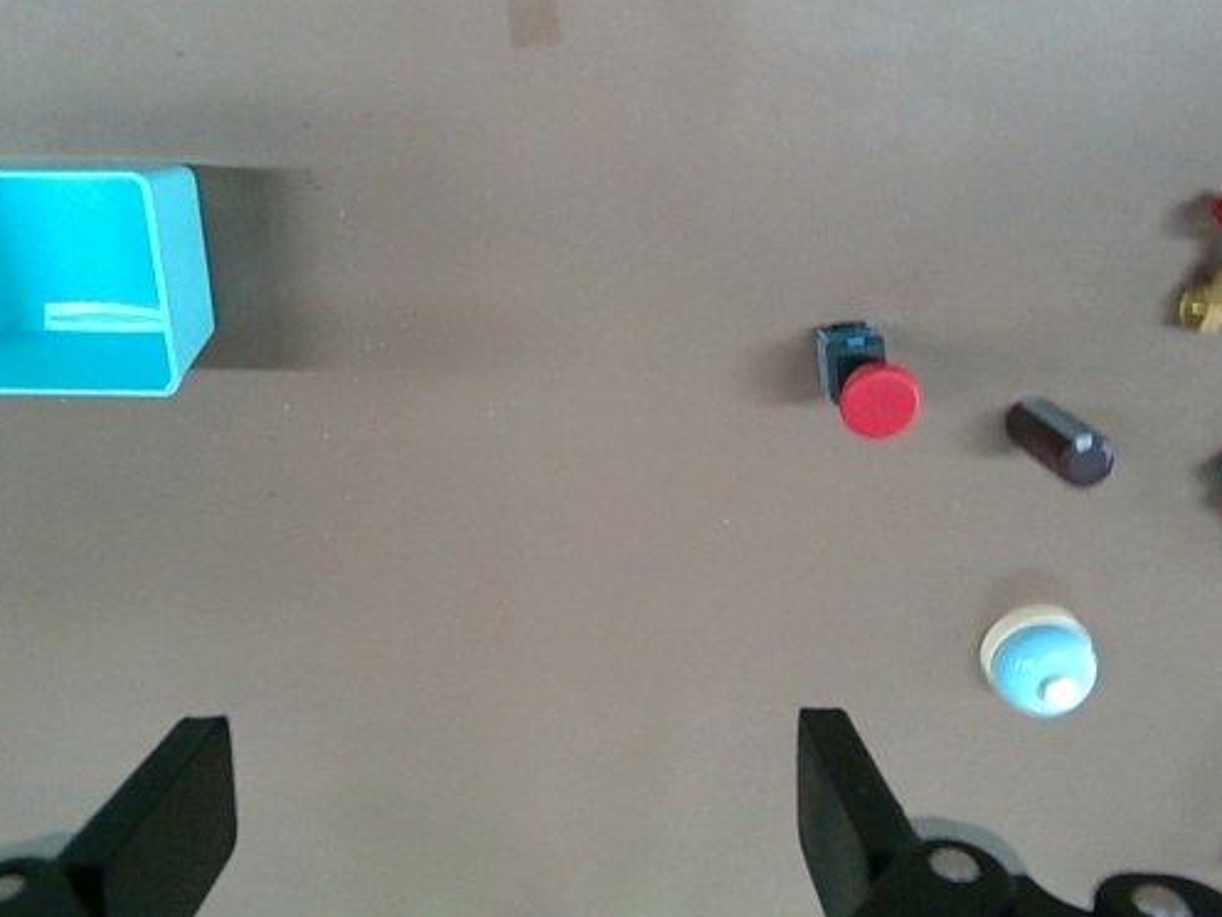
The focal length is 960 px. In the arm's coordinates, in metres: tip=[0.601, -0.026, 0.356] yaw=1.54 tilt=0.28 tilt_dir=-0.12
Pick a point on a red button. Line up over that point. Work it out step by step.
Red button: at (878, 405)
Going straight down, the gripper lands at: (576, 244)
Error right in the picture ≈ 0.144 m
Error up in the picture ≈ -0.064 m
Picture right, in the arm's axes = (cos(yaw), sin(yaw)) = (cos(1.54), sin(1.54)) = (0.031, 1.000)
Picture up, in the arm's axes = (-sin(yaw), cos(yaw)) = (-1.000, 0.031)
Move = error right * picture right + error up * picture up = 0.144 * (0.031, 1.000) + (-0.064) * (-1.000, 0.031) = (0.068, 0.142) m
New position = tip + move = (0.601, -0.026) + (0.068, 0.142) = (0.669, 0.116) m
Length of the move = sqrt(0.068^2 + 0.142^2) = 0.157 m
Lined up already (within 0.02 m)? 0.157 >= 0.02, so no
